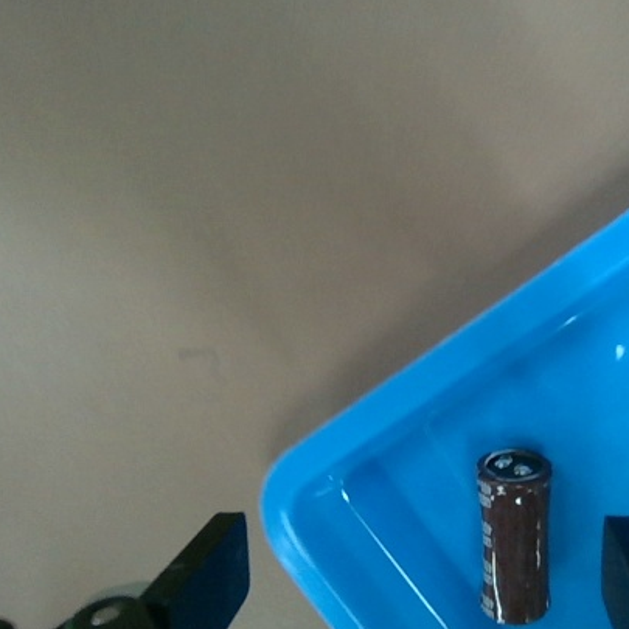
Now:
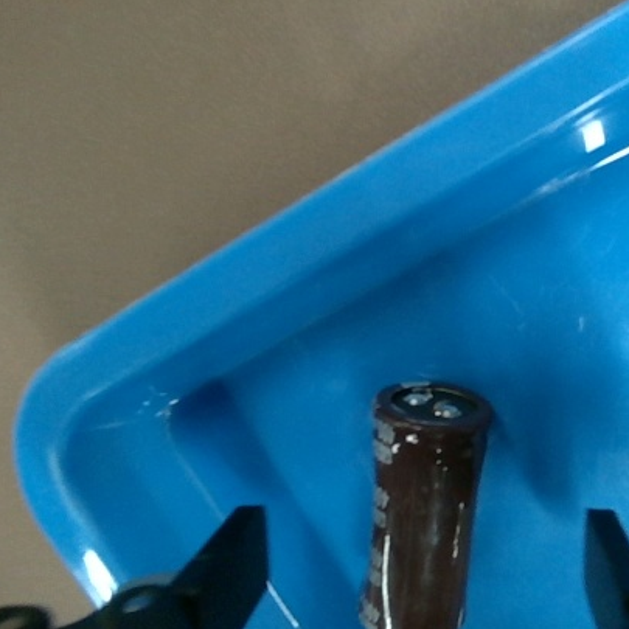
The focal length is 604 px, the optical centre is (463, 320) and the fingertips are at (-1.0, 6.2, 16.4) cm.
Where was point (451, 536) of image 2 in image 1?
[533, 550]
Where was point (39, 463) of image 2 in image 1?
[277, 523]
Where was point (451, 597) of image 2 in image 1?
[539, 589]
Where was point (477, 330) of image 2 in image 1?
[537, 411]
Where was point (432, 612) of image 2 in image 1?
[527, 600]
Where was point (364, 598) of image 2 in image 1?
[483, 594]
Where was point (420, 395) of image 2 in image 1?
[504, 460]
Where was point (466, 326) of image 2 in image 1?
[530, 409]
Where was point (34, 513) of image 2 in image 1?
[277, 553]
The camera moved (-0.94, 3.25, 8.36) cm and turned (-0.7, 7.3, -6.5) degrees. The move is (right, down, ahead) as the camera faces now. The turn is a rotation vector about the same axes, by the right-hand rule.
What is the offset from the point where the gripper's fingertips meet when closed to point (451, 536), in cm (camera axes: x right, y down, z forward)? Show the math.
Match in image 1: (533, 550)
Lens distortion: small
Without the rotation = (533, 550) rotated by (0.7, -7.3, 6.5) degrees = (430, 543)
Disparity in x = 430 − 451 = -21 px
Pixels from centre = 430 − 463 = -33 px
Depth = (focal length × move right − pixels from centre × move ahead) / disparity = (604 × (-0.94) − (-33) × 8.36) / (-21) = (-567.76 − (-275.88)) / (-21) = -291.88 / (-21) = 13.9 cm
Right of the camera = (x − centre x) × depth / focal length = (451 − 463) × 13.9 / 604 = -0.3 cm
Down from the camera = (y − centre y) × depth / focal length = (536 − 320) × 13.9 / 604 = 5.0 cm
Offset = (right, down, depth) − fingertips = (-0.3, 5.0, 13.9) − (-1.0, 6.2, 16.4) = (0.7, -1.2, -2.5) cm
Between the fingers? maybe
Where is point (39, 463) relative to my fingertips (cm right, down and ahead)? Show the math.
Match in image 1: (277, 523)
Lens distortion: small
Without the rotation = (277, 523) rotated by (0.7, -7.3, 6.5) degrees = (167, 497)
Disparity in x = 167 − 39 = 128 px
Pixels from centre = 167 − 463 = -296 px
Depth = (focal length × move right − pixels from centre × move ahead) / disparity = (604 × (-0.94) − (-296) × 8.36) / 128 = (-567.76 − (-2474.56)) / 128 = 1906.8 / 128 = 14.9 cm
Right of the camera = (x − centre x) × depth / focal length = (39 − 463) × 14.9 / 604 = -10.5 cm
Down from the camera = (y − centre y) × depth / focal length = (463 − 320) × 14.9 / 604 = 3.5 cm
Offset = (right, down, depth) − fingertips = (-10.5, 3.5, 14.9) − (-1.0, 6.2, 16.4) = (-9.5, -2.7, -1.5) cm
Between the fingers? no
